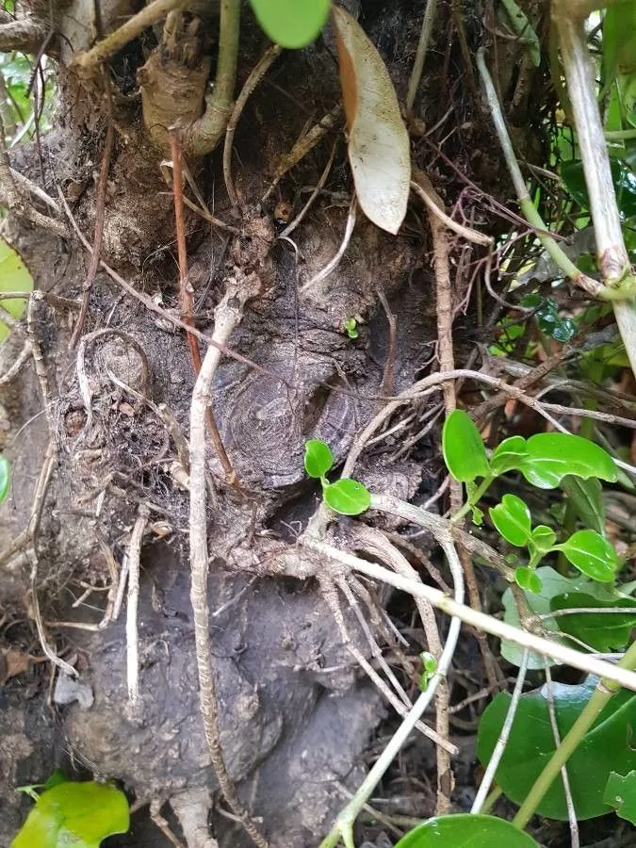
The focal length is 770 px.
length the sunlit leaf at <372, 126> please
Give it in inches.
3.6 in
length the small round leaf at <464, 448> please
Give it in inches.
1.1 in
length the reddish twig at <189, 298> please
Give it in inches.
6.2 in
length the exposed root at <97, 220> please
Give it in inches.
4.8 in
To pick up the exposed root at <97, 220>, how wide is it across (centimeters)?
0.3 cm
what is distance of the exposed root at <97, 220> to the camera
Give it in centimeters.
33.9 cm
